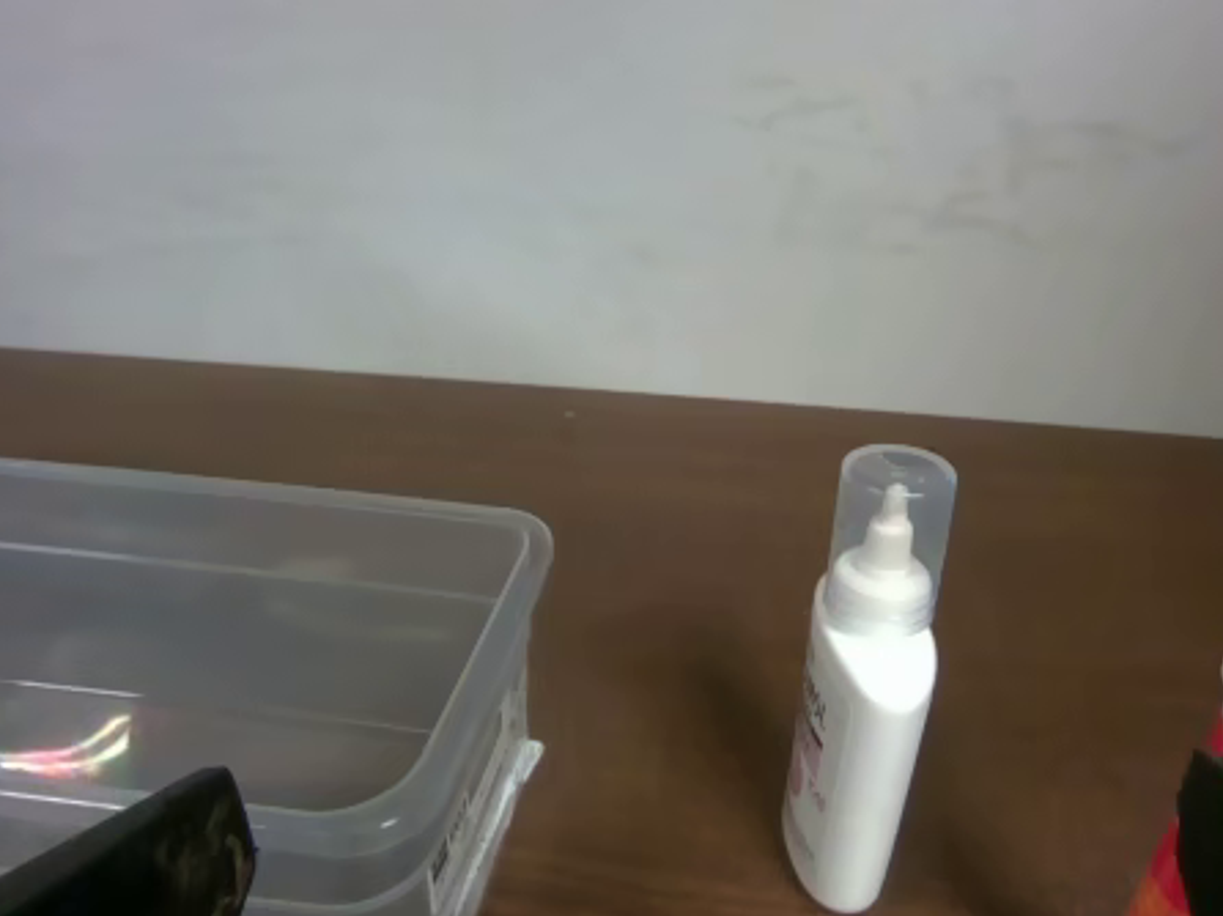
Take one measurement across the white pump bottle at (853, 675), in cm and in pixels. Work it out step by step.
Physical size ≈ 3.5 cm
Edge pixels: (805, 669), (932, 687)
Apparent size = √((932 - 805)² + (687 - 669)²) = 128 px
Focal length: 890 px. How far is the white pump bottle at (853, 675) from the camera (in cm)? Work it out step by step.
Depth = focal length × physical size / apparent size = 890 × 3.5 / 128 = 24.3 cm
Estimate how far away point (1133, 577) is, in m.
0.455
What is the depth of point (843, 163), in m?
0.549
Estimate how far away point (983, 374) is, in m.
0.609
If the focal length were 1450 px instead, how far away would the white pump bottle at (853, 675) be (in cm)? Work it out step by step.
Depth = focal length × physical size / apparent size = 1450 × 3.5 / 128 = 39.6 cm
